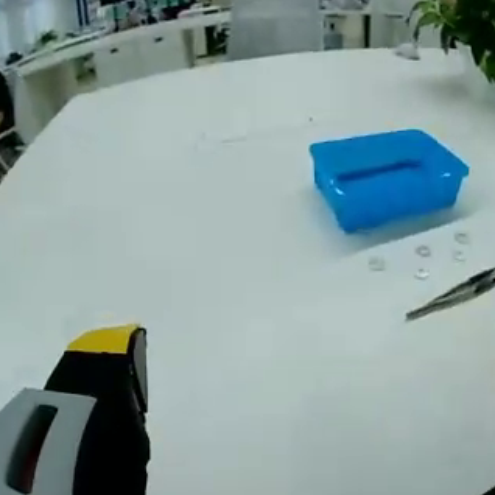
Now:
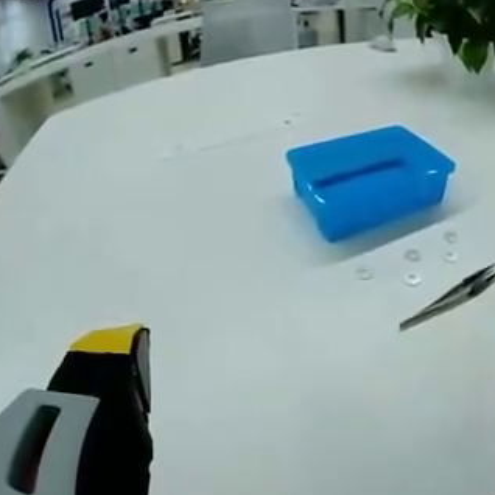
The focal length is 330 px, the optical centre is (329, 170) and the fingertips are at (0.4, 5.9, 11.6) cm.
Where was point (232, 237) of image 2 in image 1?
[251, 225]
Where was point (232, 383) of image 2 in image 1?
[238, 368]
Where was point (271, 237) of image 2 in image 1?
[289, 226]
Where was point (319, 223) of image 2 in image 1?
[337, 214]
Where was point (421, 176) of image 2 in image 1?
[436, 178]
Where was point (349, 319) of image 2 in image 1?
[358, 308]
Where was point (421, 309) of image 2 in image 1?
[428, 301]
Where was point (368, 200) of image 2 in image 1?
[385, 195]
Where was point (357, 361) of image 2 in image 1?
[363, 349]
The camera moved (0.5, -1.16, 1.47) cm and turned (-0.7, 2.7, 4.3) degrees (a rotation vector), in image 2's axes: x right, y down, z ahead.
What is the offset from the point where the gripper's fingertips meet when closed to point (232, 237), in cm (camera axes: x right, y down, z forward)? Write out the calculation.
Same point in image 1: (251, 225)
Lens distortion: too large to triangulate
Depth by eye ≈ 35.3 cm
Right of the camera ≈ -10.8 cm
Down from the camera ≈ 7.4 cm
From the fingertips = (right, down, depth) − fingertips = (-10.8, 7.4, 35.3) − (0.4, 5.9, 11.6) = (-11.2, 1.5, 23.7) cm
Would the fingertips close on that exact spot? no
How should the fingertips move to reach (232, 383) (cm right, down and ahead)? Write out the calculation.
Same point in image 1: (238, 368)
Lens distortion: too large to triangulate
Depth by eye ≈ 21.2 cm
Right of the camera ≈ -7.6 cm
Down from the camera ≈ 16.7 cm
From the fingertips = (right, down, depth) − fingertips = (-7.6, 16.7, 21.2) − (0.4, 5.9, 11.6) = (-8.0, 10.8, 9.6) cm
Would the fingertips close on that exact spot? no
